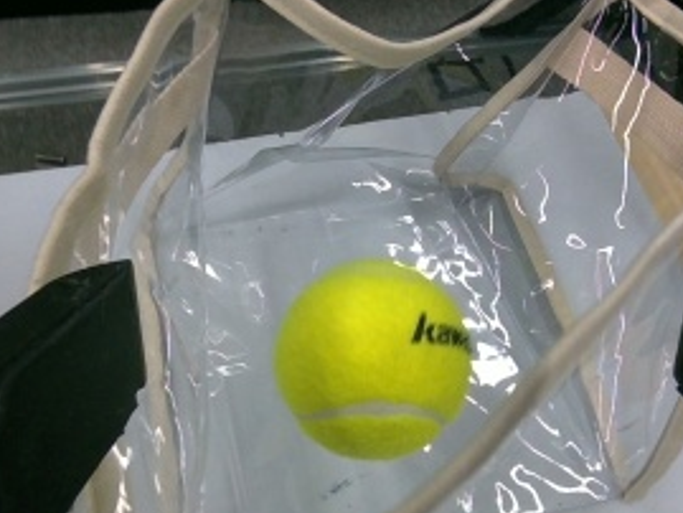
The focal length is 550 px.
What distance is pixel x=526, y=496 from the camera at?
About 29.7 centimetres
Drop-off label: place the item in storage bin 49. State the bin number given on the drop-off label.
The label gives bin number 49.
Depth ordering question: the bag at x=534, y=323 in front of pixel x=595, y=158 relative to the camera?
Yes
Order pixel x=262, y=300 and pixel x=404, y=57 by distance to the camera: which is closest?
Pixel x=404, y=57
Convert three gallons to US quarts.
12 quarts
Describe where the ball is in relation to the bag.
The ball is inside the bag.
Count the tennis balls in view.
There is one tennis ball.
Work out how far pixel x=519, y=34 is from the camera's viewpoint.
About 136.7 centimetres
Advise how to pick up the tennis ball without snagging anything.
Reach in from above, avoiding the bag's edges.
